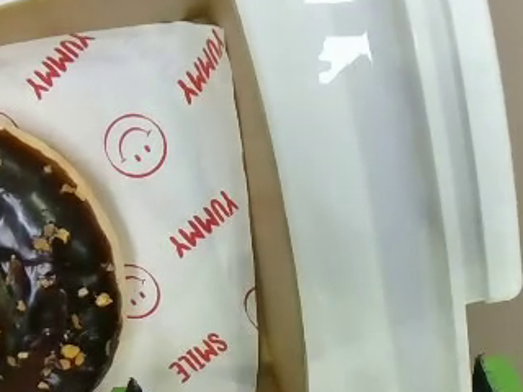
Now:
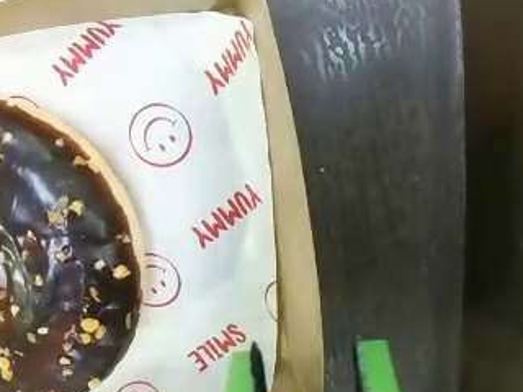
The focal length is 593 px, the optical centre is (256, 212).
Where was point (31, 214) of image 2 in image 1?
moved
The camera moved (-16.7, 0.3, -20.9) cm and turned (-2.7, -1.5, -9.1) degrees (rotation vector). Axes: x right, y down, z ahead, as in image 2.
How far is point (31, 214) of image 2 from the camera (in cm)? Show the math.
In image 1: it moved, so can't triangulate
Estimated depth ≈ 14.2 cm
